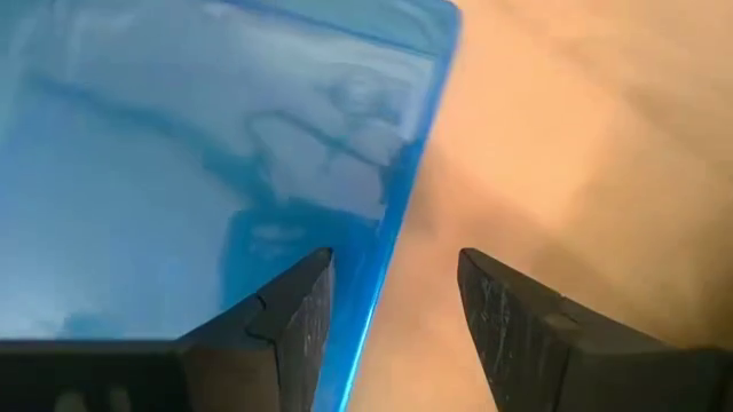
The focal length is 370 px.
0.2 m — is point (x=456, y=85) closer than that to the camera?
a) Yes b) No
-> a) Yes
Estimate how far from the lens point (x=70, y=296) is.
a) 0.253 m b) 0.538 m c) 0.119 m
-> c) 0.119 m
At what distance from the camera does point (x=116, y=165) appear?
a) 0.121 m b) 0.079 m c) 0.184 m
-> a) 0.121 m
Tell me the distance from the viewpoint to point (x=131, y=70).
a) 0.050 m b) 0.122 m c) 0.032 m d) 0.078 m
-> b) 0.122 m
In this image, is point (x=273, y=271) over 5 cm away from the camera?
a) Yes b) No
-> a) Yes
